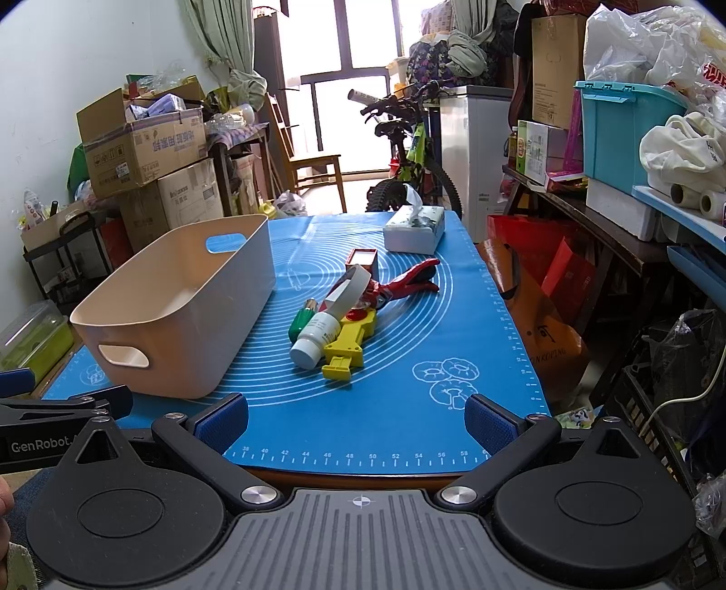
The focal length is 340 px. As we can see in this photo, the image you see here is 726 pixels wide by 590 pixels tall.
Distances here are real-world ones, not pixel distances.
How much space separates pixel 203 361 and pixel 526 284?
2.487 feet

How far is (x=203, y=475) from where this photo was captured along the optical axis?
6.2 cm

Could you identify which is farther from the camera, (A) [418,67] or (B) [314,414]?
(A) [418,67]

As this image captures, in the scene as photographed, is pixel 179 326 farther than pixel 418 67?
No

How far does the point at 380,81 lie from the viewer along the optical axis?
264.7cm

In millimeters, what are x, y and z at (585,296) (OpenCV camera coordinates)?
(639, -67, 821)

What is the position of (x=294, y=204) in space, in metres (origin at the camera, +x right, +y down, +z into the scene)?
(-0.420, -0.702, 1.969)

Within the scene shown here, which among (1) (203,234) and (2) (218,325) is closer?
(2) (218,325)

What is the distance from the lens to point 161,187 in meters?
0.96

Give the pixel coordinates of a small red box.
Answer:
[362, 261]

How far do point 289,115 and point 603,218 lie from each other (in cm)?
230.8

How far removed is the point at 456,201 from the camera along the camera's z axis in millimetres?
1538

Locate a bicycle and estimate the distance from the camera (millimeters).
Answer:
(409, 159), 1125 millimeters

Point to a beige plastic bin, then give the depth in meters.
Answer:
(182,309), 0.275 meters

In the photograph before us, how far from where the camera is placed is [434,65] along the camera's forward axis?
1678mm

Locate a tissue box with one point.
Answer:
(414, 229)

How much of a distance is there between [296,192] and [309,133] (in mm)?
1262

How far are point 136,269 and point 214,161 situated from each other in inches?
43.62

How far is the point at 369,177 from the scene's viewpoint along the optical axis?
123.06 inches

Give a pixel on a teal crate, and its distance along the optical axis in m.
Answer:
[622,132], 0.515 m

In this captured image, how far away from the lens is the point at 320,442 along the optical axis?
0.944 feet

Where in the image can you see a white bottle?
(316,338)

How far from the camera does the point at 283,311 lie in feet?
1.55
